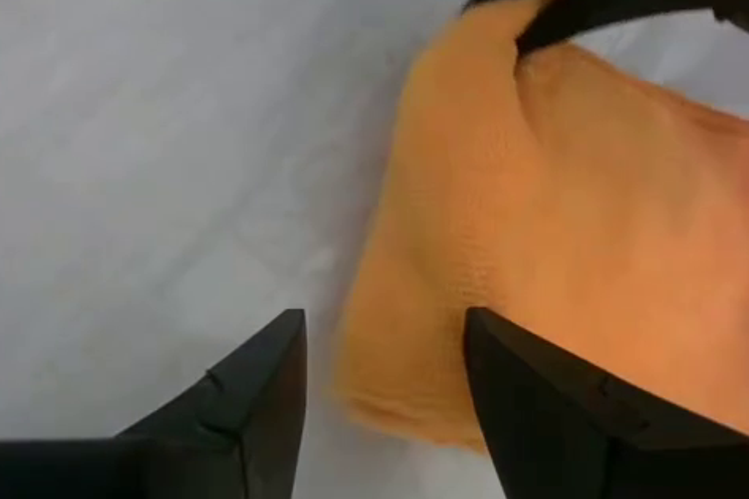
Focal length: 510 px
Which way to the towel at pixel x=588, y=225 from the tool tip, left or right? right
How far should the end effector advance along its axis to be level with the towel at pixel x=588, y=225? approximately 6.8 cm
